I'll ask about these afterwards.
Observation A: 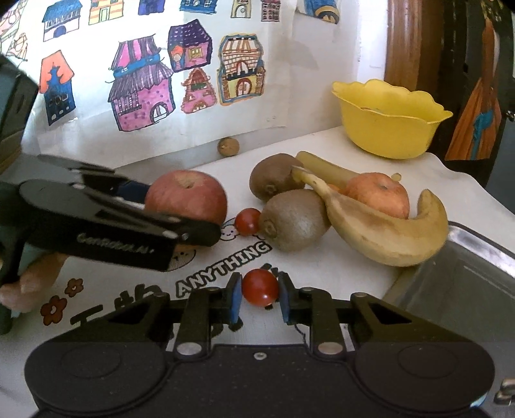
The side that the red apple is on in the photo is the right.
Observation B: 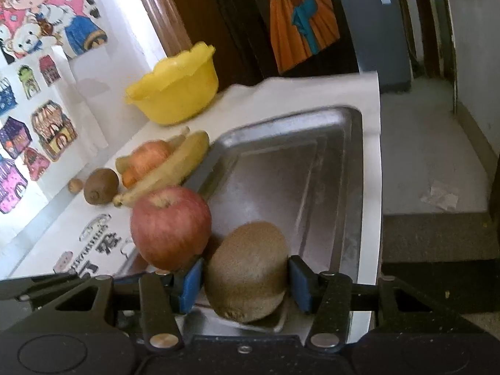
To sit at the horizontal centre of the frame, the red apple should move right.
